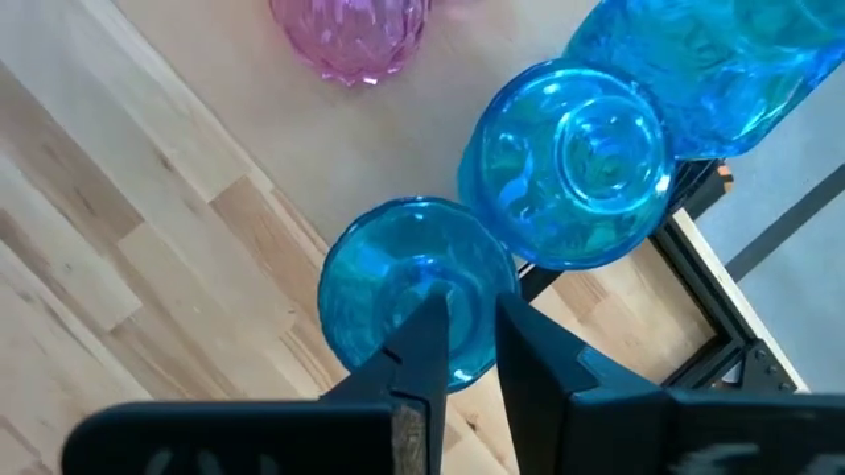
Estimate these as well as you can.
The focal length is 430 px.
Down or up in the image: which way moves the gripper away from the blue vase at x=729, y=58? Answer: down
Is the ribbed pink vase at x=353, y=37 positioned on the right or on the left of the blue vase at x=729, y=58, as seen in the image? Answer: left
